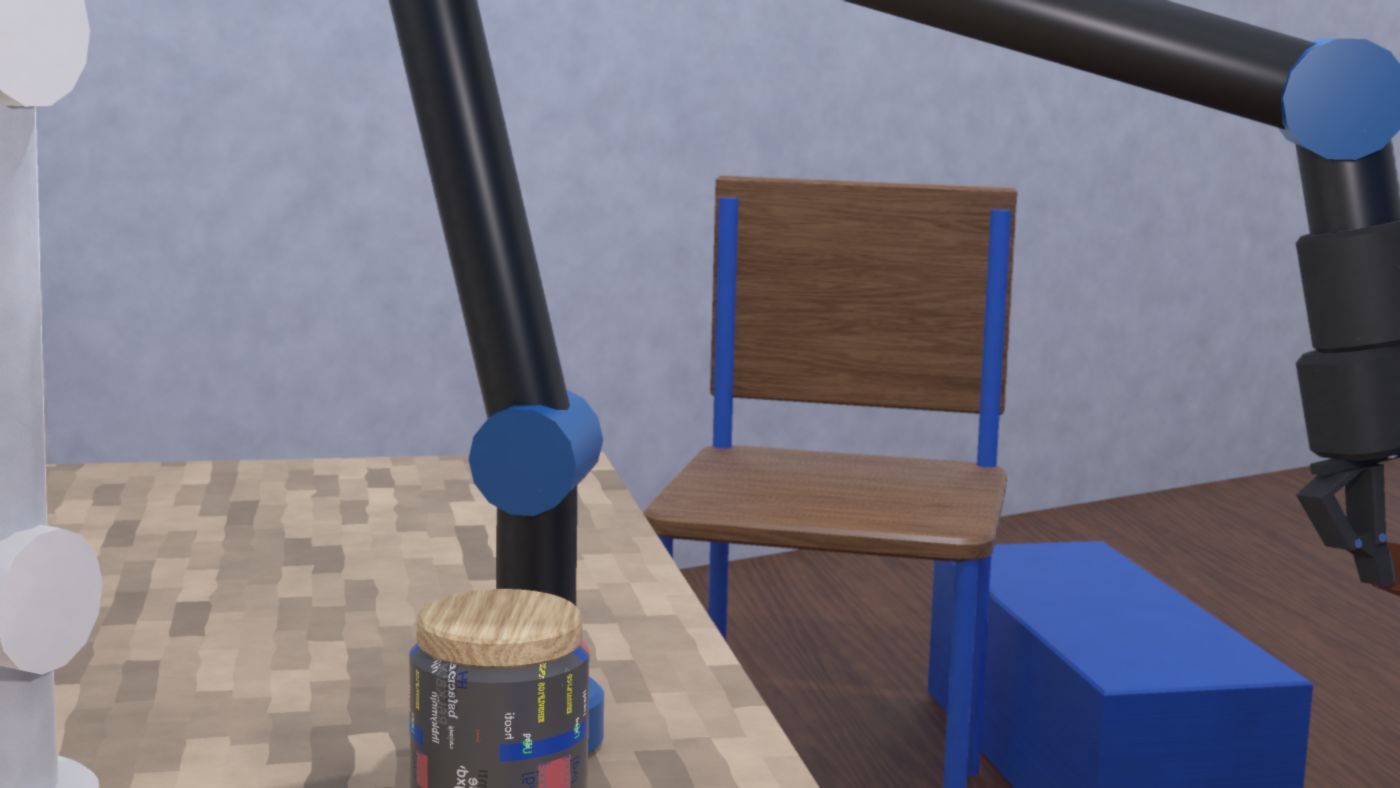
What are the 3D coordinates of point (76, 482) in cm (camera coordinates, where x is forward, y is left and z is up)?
(169.3, 57.4, -8.2)

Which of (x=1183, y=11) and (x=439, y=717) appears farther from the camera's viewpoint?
(x=1183, y=11)

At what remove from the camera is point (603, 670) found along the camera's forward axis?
1236 millimetres

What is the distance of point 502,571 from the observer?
3.520 feet

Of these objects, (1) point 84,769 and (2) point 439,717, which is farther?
(1) point 84,769

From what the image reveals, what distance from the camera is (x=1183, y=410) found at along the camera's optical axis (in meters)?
4.368

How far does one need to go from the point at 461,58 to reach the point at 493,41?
7.402ft

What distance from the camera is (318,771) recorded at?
1.059m

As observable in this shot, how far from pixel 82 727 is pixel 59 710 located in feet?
0.116

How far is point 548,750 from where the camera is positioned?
2.899ft

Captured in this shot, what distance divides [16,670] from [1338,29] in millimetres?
4114

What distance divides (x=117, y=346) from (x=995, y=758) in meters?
1.522

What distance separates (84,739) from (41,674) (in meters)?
0.189

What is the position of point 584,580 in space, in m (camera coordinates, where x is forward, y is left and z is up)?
(1.434, 0.090, -0.145)

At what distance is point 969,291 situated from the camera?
2.547 metres

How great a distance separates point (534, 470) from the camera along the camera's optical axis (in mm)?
1041

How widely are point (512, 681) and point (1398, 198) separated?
52.5 cm

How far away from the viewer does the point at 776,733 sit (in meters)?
1.133

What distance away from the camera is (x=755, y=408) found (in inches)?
144.72

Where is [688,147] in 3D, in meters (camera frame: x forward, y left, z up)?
(3.480, 0.022, 0.467)

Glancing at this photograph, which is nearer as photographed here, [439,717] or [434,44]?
[439,717]
